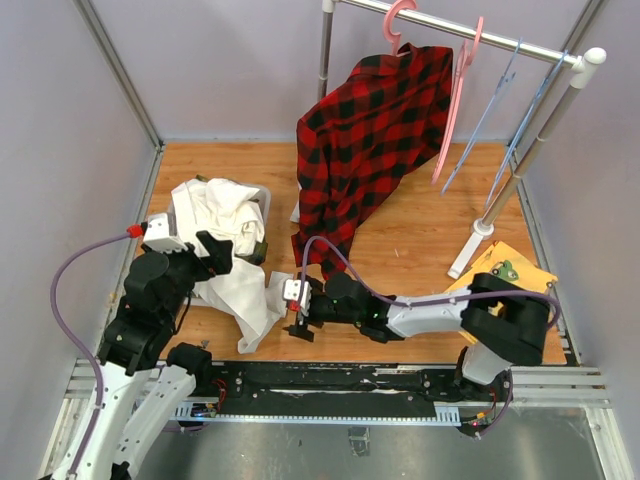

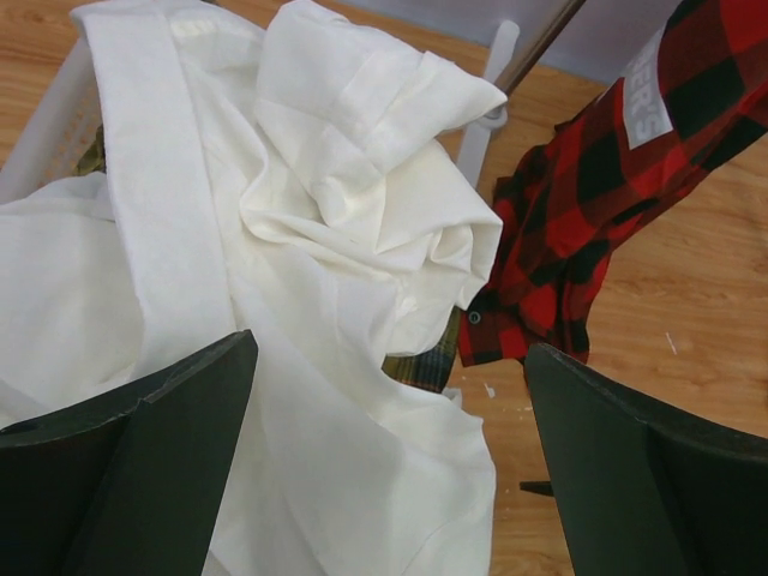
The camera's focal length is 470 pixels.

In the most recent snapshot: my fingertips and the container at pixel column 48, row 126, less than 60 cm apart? Yes.
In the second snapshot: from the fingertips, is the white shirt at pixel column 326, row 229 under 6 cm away No.
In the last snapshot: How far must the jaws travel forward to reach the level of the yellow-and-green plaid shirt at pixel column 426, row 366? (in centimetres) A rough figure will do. 6
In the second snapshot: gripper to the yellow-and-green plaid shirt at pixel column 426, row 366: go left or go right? right
